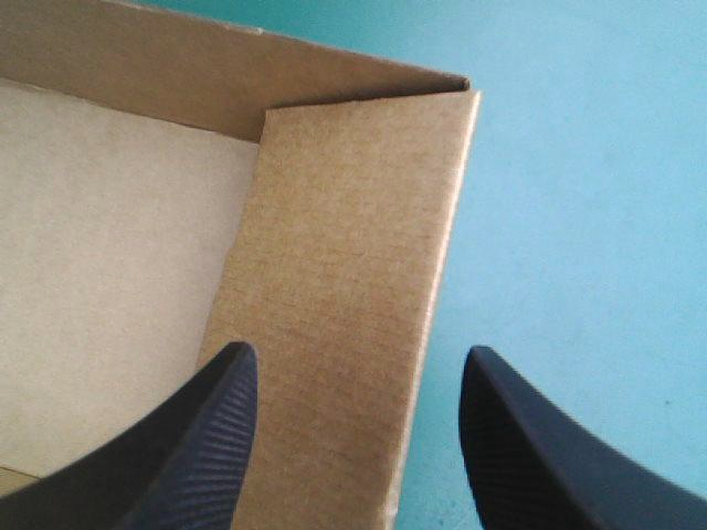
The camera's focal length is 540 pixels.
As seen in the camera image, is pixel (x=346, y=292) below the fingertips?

No.

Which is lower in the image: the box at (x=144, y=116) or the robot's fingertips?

The robot's fingertips are lower in the image.

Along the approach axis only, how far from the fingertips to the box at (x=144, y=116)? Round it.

About 17 centimetres.

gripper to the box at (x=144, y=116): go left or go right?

I'd say left.

